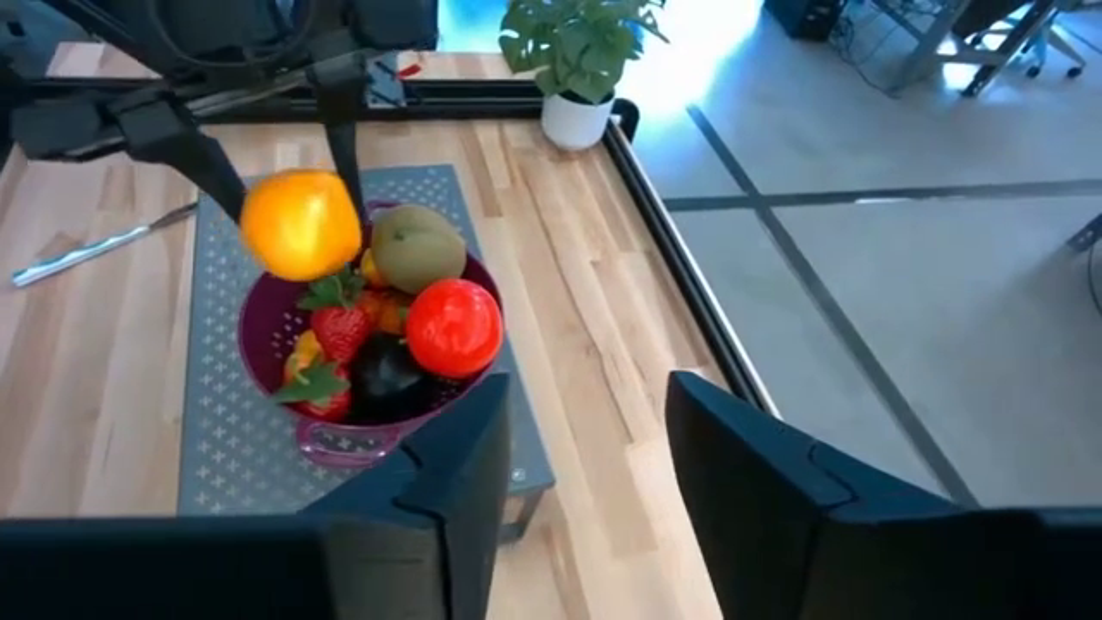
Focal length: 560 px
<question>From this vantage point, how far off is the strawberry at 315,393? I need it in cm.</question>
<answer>28.8 centimeters.</answer>
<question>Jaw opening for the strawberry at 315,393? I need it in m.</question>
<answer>0.032 meters.</answer>
